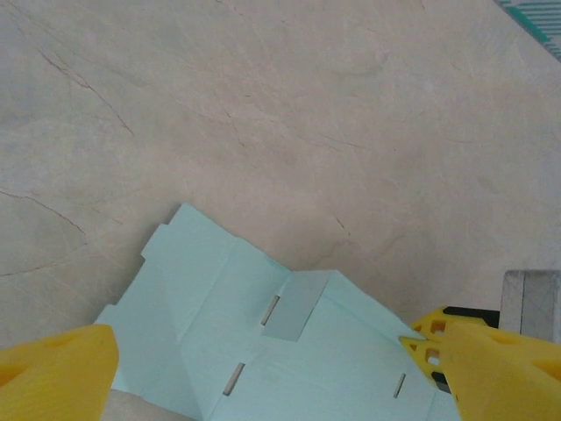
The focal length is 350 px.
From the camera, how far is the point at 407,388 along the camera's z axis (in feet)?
0.931

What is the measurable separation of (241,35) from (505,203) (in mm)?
321

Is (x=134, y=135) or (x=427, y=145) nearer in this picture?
(x=134, y=135)

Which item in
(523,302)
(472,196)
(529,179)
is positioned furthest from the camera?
(529,179)

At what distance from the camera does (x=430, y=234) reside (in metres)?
0.298

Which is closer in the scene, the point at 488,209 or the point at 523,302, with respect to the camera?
the point at 523,302

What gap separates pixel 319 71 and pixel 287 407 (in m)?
0.226

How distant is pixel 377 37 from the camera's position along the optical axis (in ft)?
0.864

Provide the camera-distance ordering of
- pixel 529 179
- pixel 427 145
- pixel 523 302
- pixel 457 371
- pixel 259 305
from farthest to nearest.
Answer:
pixel 529 179 → pixel 427 145 → pixel 259 305 → pixel 523 302 → pixel 457 371

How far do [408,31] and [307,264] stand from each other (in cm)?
21.0

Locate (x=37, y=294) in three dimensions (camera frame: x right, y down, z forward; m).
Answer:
(-0.109, 0.038, 0.156)

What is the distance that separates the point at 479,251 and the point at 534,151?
15.5 cm

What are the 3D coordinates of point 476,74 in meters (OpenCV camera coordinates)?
(0.196, -0.134, 0.332)

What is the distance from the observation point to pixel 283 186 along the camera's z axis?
8.73 inches

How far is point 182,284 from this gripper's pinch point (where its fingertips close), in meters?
0.110

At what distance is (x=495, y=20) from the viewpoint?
34.9cm

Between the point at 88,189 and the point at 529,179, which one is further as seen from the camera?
the point at 529,179

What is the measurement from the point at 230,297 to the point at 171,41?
5.81 inches

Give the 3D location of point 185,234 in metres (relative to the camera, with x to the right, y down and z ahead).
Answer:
(-0.050, 0.013, 0.190)

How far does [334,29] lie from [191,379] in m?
0.245

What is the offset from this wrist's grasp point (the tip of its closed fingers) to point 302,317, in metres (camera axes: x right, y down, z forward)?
(0.015, 0.027, 0.109)

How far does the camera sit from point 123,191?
0.174 metres

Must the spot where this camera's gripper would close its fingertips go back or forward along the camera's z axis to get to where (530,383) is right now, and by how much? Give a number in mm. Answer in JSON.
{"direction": "back", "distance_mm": 31}

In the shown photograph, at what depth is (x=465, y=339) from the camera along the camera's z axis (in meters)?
0.082

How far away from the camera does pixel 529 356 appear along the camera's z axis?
0.070 meters

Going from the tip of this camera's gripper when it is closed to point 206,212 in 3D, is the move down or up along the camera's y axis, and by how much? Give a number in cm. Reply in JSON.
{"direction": "up", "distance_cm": 3.5}

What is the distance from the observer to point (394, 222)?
0.275m
